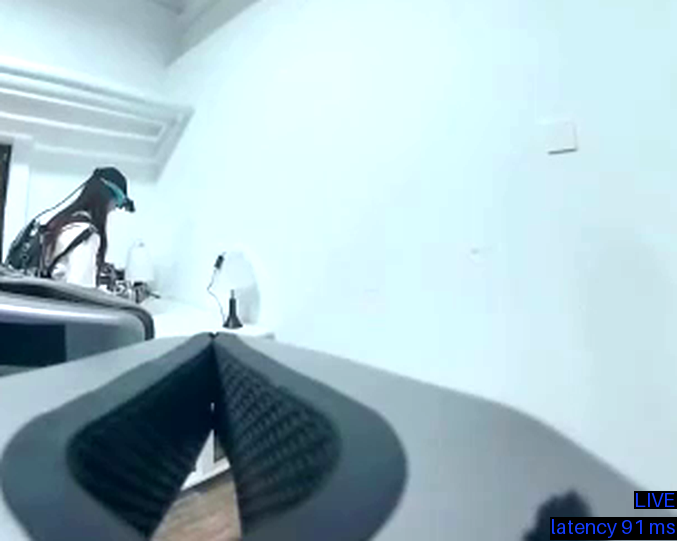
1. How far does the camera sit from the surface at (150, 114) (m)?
The distance between the lens and the surface at (150, 114) is 1.85 m.
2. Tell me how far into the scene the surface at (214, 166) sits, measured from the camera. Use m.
Judging by eye, the surface at (214, 166) is 1.86 m from the camera.
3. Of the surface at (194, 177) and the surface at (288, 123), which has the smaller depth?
Out of the surface at (194, 177) and the surface at (288, 123), closest to the camera is the surface at (288, 123).
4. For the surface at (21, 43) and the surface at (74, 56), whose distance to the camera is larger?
As for the surface at (21, 43) and the surface at (74, 56), the farther away is the surface at (74, 56).
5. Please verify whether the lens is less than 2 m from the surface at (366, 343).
yes
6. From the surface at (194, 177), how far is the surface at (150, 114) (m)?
The Euclidean distance from the surface at (194, 177) to the surface at (150, 114) measures 0.57 m.
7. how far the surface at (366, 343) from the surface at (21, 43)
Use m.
The surface at (366, 343) and the surface at (21, 43) are 2.67 m apart.
